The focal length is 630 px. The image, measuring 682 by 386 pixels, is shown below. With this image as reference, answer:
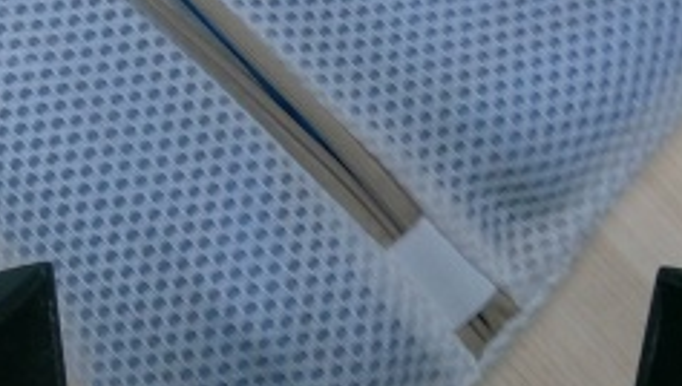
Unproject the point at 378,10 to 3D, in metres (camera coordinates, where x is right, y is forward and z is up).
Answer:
(0.009, 0.170, 0.048)

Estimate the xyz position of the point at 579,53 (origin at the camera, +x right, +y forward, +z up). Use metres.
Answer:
(0.061, 0.169, 0.035)

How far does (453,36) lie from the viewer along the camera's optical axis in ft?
0.550

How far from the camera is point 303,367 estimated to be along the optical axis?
0.473ft

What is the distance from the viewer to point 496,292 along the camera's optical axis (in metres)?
0.158

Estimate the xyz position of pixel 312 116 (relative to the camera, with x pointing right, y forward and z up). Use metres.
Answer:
(-0.008, 0.163, 0.019)

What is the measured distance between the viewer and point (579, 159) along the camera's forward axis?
0.547 ft

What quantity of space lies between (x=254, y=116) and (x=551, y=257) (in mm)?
83

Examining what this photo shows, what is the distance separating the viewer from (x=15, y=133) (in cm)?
15.2

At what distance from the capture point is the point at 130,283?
0.146m

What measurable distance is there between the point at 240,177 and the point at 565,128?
8.2 centimetres

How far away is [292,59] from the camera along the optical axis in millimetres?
166

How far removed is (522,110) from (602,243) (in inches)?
1.59

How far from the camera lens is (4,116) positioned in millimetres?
153

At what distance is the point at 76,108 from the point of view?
157mm

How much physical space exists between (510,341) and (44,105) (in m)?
0.132

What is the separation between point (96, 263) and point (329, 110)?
0.070m

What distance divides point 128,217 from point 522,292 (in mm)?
100
